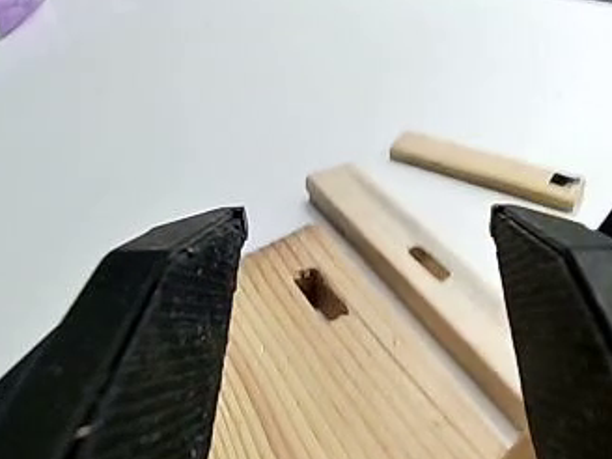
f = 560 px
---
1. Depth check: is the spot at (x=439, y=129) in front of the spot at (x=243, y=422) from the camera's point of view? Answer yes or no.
No.
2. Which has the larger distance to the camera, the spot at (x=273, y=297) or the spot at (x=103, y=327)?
Looks like the spot at (x=273, y=297).
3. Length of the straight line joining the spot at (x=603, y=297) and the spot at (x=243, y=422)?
Close to 22.1 cm.
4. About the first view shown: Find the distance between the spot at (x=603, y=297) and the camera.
It's 6.3 cm away.
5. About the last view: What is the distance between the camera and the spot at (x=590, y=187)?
36.0 cm from the camera.
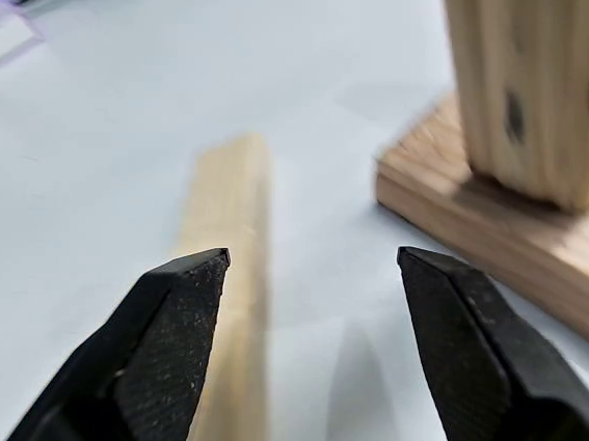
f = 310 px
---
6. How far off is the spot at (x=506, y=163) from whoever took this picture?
9.8 cm from the camera.
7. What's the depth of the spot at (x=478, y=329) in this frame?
Somewhere near 5.6 cm.
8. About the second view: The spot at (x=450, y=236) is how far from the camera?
Somewhere near 11.8 cm.
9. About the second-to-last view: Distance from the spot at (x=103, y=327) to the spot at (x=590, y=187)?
36.5 cm or so.
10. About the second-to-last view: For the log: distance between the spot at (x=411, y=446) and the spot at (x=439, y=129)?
About 26.1 cm.
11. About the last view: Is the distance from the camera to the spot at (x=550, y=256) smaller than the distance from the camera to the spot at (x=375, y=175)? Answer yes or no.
Yes.
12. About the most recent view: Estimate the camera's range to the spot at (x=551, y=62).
It's 6.5 cm away.
